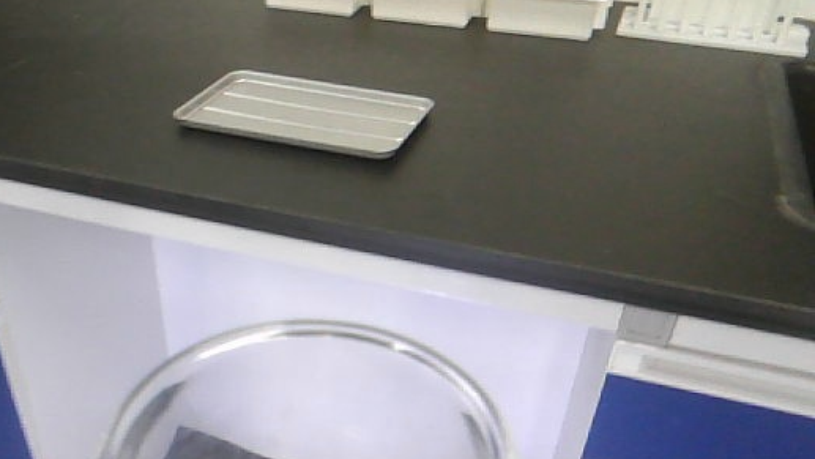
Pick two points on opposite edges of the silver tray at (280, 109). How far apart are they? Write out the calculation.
Physical span ≈ 23.7 cm
Endpoints: (197, 96), (414, 130)
Span in the image = √((414 − 197)² + (130 − 96)²) = 220 px
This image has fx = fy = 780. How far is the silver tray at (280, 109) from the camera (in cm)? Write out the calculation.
Depth = focal length × physical span / span in the image = 780 × 23.7 / 220 = 84.0 cm
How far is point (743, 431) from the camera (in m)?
0.631
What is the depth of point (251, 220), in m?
0.667
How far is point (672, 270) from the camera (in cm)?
57.7
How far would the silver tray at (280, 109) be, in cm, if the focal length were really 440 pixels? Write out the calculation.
Depth = focal length × physical span / span in the image = 440 × 23.7 / 220 = 47.4 cm
